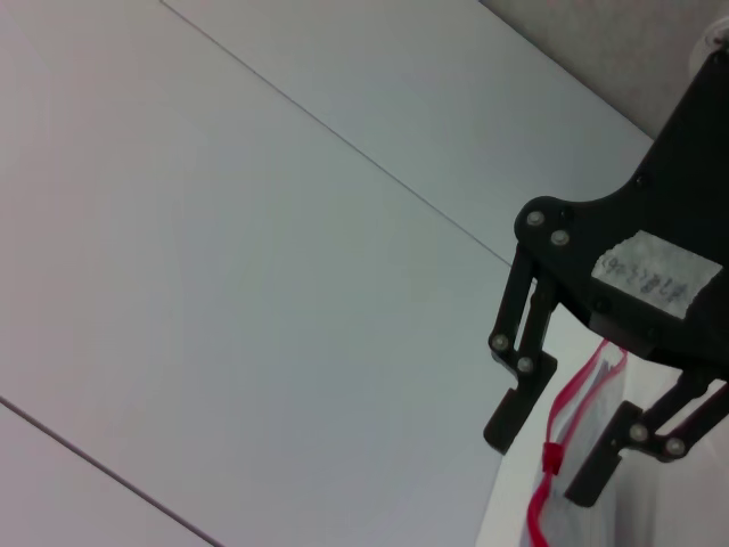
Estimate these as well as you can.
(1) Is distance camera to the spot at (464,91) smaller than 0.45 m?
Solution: no
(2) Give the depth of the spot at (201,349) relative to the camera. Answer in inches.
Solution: 19.9 in
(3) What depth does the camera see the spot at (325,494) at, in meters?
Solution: 0.495 m
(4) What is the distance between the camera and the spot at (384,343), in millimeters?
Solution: 587 mm
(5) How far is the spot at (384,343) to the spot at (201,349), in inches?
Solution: 6.3 in
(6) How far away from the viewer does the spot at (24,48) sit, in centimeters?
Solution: 56.3 cm
